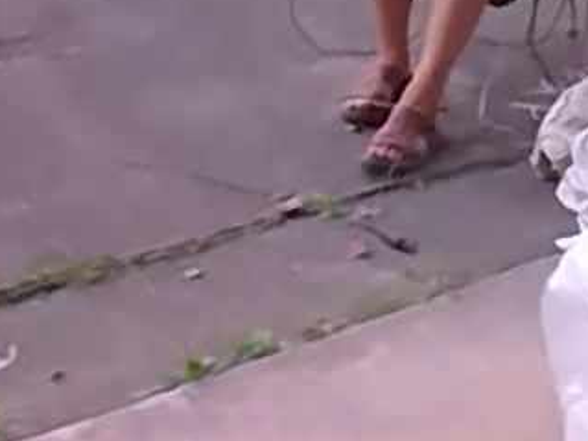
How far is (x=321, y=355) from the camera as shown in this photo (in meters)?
1.657

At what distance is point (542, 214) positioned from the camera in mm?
2141

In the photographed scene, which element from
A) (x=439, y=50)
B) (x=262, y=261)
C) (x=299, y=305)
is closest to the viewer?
(x=299, y=305)

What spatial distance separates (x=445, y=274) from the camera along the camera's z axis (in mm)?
1899

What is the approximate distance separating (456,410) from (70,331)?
63.1cm

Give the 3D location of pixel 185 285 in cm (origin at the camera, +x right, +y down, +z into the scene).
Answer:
(-17.5, 10.5, 190.6)

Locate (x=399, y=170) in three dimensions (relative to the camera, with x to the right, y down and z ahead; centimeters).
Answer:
(21.3, -10.1, 236.0)

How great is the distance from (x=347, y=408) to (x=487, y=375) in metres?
0.187

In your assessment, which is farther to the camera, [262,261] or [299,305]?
[262,261]

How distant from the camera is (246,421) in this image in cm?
146.9

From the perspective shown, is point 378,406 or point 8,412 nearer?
point 378,406

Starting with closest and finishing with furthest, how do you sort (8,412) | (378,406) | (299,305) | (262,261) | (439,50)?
(378,406) → (8,412) → (299,305) → (262,261) → (439,50)

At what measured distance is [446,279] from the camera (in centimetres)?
188.4

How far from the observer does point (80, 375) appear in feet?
5.472

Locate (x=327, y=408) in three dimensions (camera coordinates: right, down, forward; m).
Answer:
(0.042, 0.238, 1.473)

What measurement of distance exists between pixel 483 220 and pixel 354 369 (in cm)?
66.6

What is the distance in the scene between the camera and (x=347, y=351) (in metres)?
1.654

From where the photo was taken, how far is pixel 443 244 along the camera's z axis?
2093mm

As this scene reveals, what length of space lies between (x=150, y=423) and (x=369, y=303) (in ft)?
1.495

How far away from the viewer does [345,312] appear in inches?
70.05

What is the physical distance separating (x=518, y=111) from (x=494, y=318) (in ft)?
3.860

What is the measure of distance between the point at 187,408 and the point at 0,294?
0.554m

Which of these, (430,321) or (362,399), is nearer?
(362,399)
